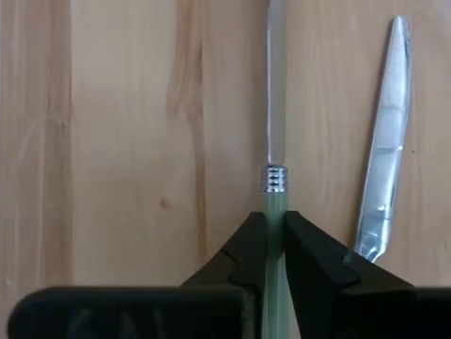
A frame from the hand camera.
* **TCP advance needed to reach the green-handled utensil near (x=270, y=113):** 0.026 m
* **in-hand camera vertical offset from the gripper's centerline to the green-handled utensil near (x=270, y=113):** Up by 0.034 m
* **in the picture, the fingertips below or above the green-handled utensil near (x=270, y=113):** Below
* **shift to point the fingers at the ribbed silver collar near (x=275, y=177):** Right by 0.002 m, up by 0.014 m
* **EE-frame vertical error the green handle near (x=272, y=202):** Up by 0.006 m
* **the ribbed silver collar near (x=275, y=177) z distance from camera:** 0.114 m
